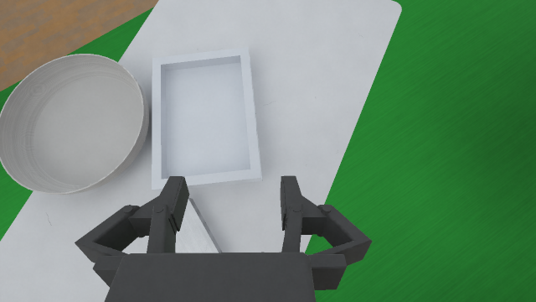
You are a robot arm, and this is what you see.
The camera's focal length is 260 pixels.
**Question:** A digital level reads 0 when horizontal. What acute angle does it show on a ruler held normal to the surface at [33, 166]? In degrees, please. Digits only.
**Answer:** 38

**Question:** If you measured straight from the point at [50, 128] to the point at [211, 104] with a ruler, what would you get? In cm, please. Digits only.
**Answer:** 18

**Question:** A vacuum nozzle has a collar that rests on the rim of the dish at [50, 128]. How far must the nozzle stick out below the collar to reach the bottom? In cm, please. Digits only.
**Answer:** 3

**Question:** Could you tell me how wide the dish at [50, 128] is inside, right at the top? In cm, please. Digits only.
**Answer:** 14

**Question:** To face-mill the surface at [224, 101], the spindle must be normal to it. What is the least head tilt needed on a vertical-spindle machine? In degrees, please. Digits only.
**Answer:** 0

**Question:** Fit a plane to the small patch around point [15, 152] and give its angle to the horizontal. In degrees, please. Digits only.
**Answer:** 71

